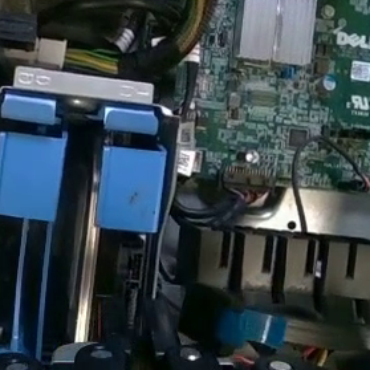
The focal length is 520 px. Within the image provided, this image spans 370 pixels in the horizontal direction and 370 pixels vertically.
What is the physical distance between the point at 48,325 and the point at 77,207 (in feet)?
0.170

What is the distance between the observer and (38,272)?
0.653 feet

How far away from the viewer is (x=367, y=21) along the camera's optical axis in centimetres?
33.9

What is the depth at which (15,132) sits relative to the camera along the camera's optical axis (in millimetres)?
168

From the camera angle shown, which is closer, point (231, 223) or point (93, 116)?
point (93, 116)

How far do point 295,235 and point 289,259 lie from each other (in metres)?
0.015

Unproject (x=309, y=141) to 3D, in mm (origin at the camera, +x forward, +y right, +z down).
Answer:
(322, 72, -26)

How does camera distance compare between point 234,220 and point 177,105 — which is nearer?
point 177,105

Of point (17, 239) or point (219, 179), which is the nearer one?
point (17, 239)

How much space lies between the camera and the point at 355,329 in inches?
10.13

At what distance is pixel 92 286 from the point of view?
0.175m

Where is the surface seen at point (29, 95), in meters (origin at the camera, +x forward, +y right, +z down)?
(0.158, -0.049, -0.028)

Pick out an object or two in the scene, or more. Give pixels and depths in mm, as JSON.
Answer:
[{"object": "disk", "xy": [132, 187], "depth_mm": 168}]

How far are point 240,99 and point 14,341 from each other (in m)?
0.197

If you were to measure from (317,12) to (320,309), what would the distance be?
0.588ft

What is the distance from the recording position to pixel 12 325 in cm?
19.4

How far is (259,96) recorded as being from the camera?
0.324 meters

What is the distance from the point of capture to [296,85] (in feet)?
1.081
